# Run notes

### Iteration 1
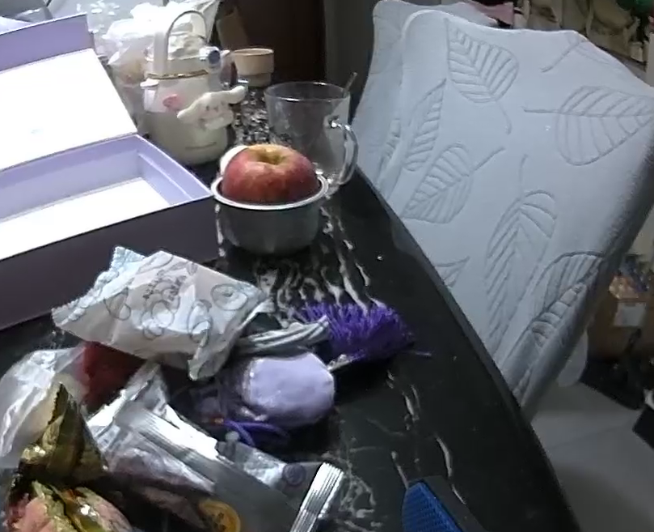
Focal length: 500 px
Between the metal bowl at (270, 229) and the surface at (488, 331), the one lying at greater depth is the surface at (488, 331).

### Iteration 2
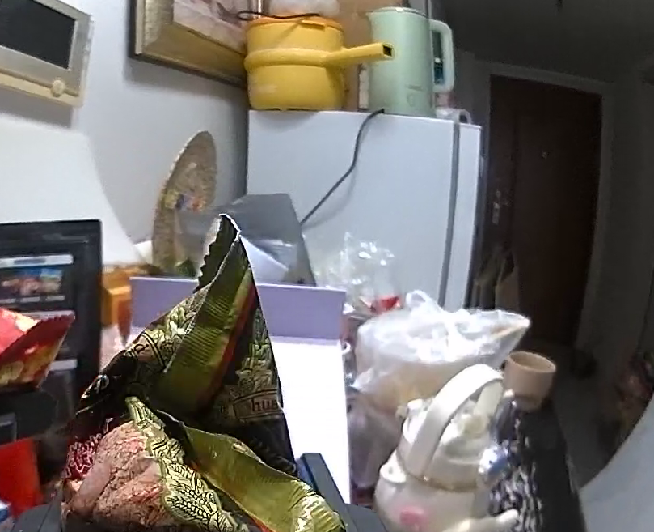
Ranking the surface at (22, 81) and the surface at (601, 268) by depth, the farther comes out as the surface at (601, 268).

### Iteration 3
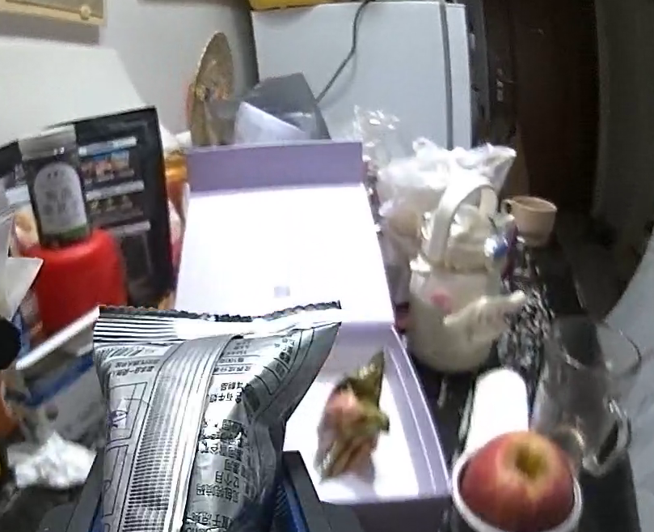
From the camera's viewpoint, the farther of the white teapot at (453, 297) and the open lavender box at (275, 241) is the open lavender box.
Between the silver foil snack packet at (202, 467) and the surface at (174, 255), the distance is 0.564 m.
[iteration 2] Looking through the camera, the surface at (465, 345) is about 0.472 m away.
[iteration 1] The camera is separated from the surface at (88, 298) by 0.235 m.
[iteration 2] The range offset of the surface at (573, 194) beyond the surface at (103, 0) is 2.738 m.
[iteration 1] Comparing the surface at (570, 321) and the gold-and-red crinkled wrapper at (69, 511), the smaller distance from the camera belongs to the gold-and-red crinkled wrapper at (69, 511).
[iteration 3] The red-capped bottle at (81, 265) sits 0.439 m from the camera.
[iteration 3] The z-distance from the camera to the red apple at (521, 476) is 0.273 m.
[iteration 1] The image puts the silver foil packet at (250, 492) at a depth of 0.189 m.
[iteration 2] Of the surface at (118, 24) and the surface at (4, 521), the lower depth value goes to the surface at (4, 521).
